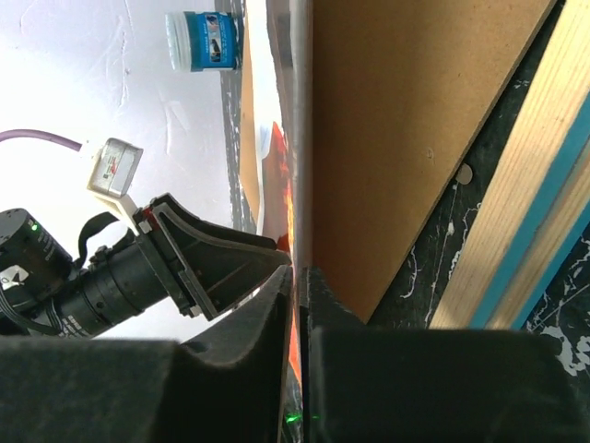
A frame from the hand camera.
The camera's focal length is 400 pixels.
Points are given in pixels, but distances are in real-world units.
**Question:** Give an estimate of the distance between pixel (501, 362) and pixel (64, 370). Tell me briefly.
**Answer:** Straight-line distance, pixel (501, 362) to pixel (64, 370): 1.4 inches.

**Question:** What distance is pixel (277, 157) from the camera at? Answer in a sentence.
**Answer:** Looking through the camera, pixel (277, 157) is about 14.1 inches away.

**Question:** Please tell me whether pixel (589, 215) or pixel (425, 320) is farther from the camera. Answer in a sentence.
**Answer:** Between pixel (425, 320) and pixel (589, 215), the one that lies farther from the camera is pixel (425, 320).

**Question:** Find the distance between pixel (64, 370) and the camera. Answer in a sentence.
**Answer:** In camera coordinates, pixel (64, 370) has a depth of 1.3 inches.

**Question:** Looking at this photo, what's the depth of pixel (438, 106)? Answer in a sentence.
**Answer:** From where the picture was taken, pixel (438, 106) is about 5.9 inches away.

